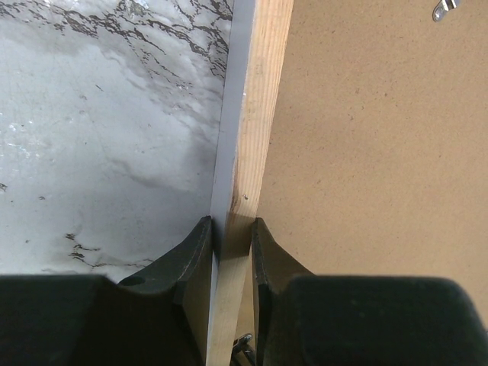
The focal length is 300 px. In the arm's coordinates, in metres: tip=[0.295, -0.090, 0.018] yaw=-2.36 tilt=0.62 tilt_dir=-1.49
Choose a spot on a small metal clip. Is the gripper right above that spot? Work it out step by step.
Small metal clip: at (439, 14)
Going straight down, the gripper lands at: (233, 224)
Offset right in the image ~ 0.125 m
Offset up in the image ~ 0.097 m
Image right, in the arm's axes = (cos(yaw), sin(yaw)) = (cos(-2.36), sin(-2.36)) = (-0.710, -0.704)
Image up, in the arm's axes = (-sin(yaw), cos(yaw)) = (0.704, -0.710)
Move = offset right * image right + offset up * image up = 0.125 * (-0.710, -0.704) + 0.097 * (0.704, -0.710) = (-0.020, -0.157) m
Goal = tip + move = (0.295, -0.090) + (-0.020, -0.157) = (0.275, -0.247) m
Length of the move = sqrt((-0.020)**2 + (-0.157)**2) = 0.158 m
Lined up (within 0.02 m)? 0.158 >= 0.02, so no
